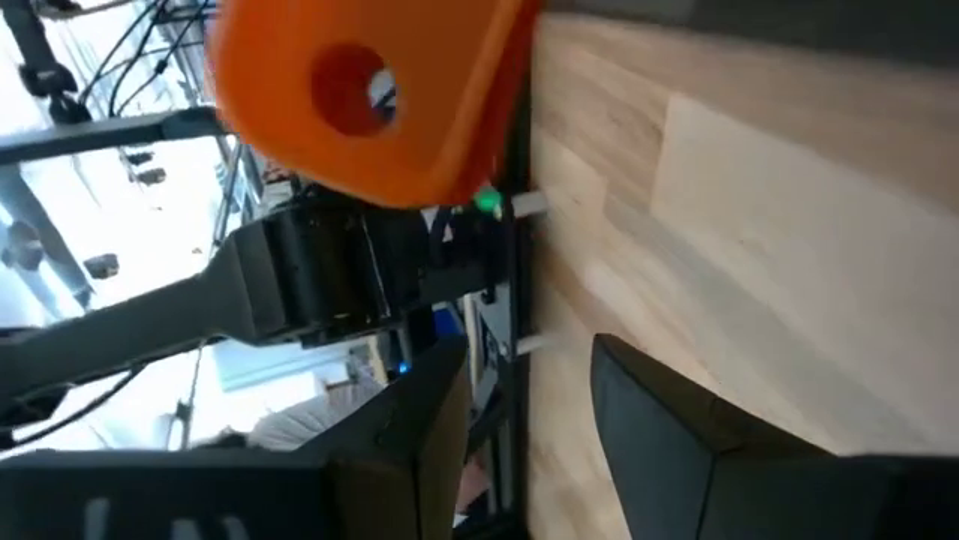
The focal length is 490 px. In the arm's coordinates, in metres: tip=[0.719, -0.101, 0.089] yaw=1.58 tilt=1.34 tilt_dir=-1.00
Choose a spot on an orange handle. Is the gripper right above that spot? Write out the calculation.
Orange handle: at (301, 53)
Where the gripper would land: (793, 292)
Gap right in the image ≈ -0.028 m
Gap up in the image ≈ 0.060 m
Image right, in the arm's axes = (cos(yaw), sin(yaw)) = (cos(1.58), sin(1.58)) = (-0.009, 1.000)
Image up, in the arm's axes = (-sin(yaw), cos(yaw)) = (-1.000, -0.009)
Move = gap right × image right + gap up × image up = -0.028 × (-0.009, 1.000) + 0.060 × (-1.000, -0.009) = (-0.060, -0.029) m
Goal = tip + move = (0.719, -0.101) + (-0.060, -0.029) = (0.659, -0.130) m
Distance to move = √((-0.060)² + (-0.029)²) = 0.067 m
Lined up (within 0.02 m)? 0.067 ≥ 0.02, so no
